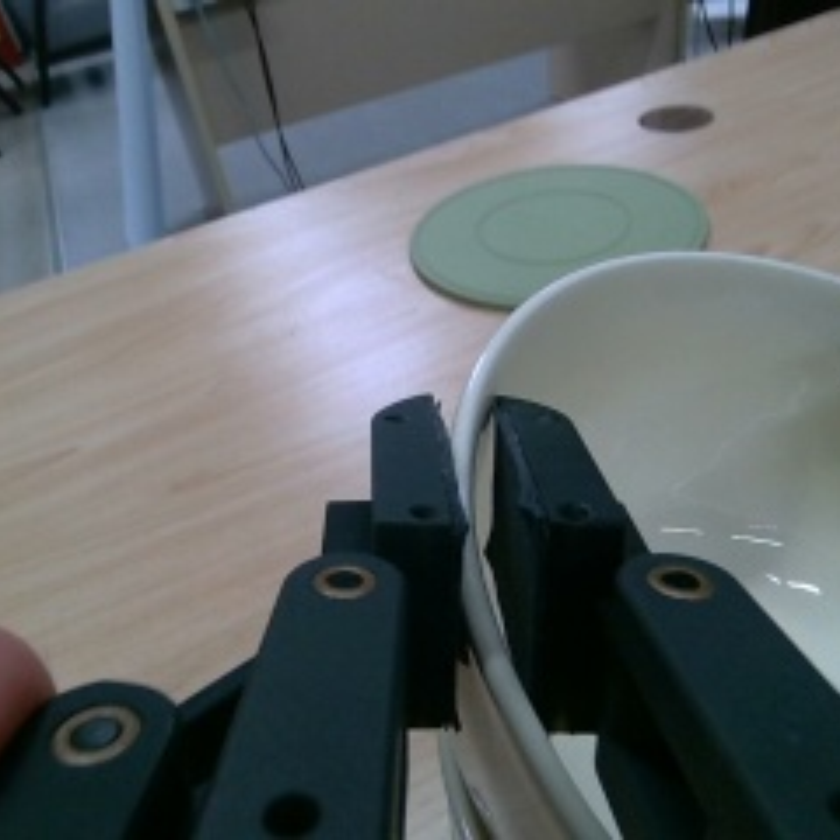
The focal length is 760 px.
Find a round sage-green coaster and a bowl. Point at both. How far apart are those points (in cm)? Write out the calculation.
Round sage-green coaster: at (537, 222), depth ~ 42.2 cm
Bowl: at (691, 351), depth ~ 13.2 cm
Gap across the image ~ 10.1 cm
Depth gap = 42.2 - 13.2 = 29.0 cm
Distance = sqrt(gap across the image**2 + depth gap**2) = sqrt(10.1**2 + 29.0**2) = 30.7 cm
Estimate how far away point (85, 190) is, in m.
2.421
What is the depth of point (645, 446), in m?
0.144
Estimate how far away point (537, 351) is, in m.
0.116
